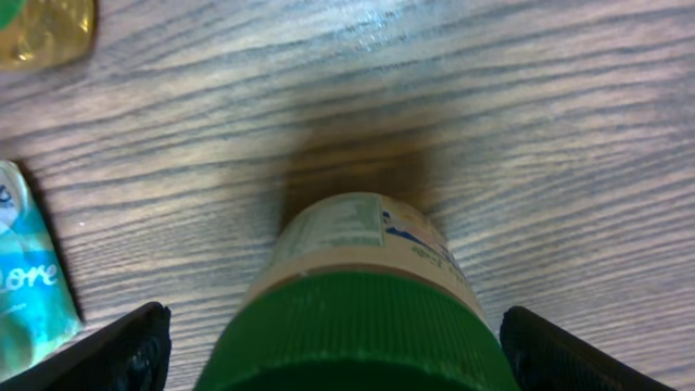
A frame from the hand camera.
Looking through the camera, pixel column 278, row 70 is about 118 mm away.
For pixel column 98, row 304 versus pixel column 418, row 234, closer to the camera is pixel column 418, row 234.
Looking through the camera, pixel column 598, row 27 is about 110 mm away.
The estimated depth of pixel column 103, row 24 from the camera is 116 mm.
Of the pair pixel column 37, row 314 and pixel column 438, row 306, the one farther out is pixel column 37, row 314.
